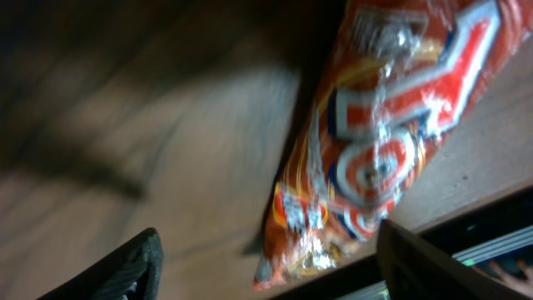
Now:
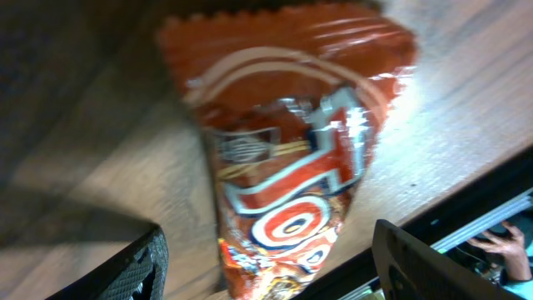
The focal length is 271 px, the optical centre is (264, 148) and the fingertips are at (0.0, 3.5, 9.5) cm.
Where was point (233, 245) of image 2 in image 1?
[296, 191]
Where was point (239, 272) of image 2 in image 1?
[284, 232]
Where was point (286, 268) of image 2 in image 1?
[333, 233]
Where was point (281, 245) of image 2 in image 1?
[353, 193]
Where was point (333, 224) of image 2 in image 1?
[406, 186]
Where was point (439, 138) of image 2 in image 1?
[510, 126]
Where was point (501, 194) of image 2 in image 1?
out of view
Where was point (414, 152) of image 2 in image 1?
[482, 136]
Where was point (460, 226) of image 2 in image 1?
[496, 236]
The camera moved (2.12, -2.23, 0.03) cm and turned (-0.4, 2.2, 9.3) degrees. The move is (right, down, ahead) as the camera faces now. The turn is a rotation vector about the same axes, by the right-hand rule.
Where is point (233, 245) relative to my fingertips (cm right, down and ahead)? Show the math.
Match in image 1: (296, 191)
Lens distortion: small
With the camera's turn undone = (296, 191) rotated by (0.4, -2.2, -9.3) degrees = (292, 184)
Shift in y = 184 - 245 = -61 px
Pixels from centre = 184 - 148 = 36 px
Depth = (focal length * move down - pixels from centre * move ahead) / shift = (271 * (-2.23) - 36 * 0.03) / (-61) = (-604.33 - 1.08) / (-61) = -605.41 / (-61) = 9.9 cm
Right of the camera = (x - centre x) * depth / focal length = (233 - 264) * 9.9 / 271 = -1.1 cm
Down from the camera = (y - centre y) * depth / focal length = (245 - 148) * 9.9 / 271 = 3.5 cm
Offset = (right, down, depth) - fingertips = (-1.1, 3.5, 9.9) - (0.0, 3.5, 9.5) = (-1.1, 0.0, 0.4) cm
If I closed now, would that point be between the fingertips? yes
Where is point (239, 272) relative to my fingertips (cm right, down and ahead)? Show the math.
Match in image 1: (284, 232)
Lens distortion: small
With the camera's turn undone = (284, 232) rotated by (0.4, -2.2, -9.3) degrees = (287, 226)
Shift in x = 287 - 239 = 48 px
Pixels from centre = 287 - 264 = 23 px
Depth = (focal length * move right - pixels from centre * move ahead) / shift = (271 * 2.12 - 23 * 0.03) / 48 = (574.52 - 0.69) / 48 = 573.83 / 48 = 12.0 cm
Right of the camera = (x - centre x) * depth / focal length = (239 - 264) * 12.0 / 271 = -1.1 cm
Down from the camera = (y - centre y) * depth / focal length = (272 - 148) * 12.0 / 271 = 5.5 cm
Offset = (right, down, depth) - fingertips = (-1.1, 5.5, 12.0) - (0.0, 3.5, 9.5) = (-1.1, 2.0, 2.5) cm
If I closed now, would that point be between the fingertips? no
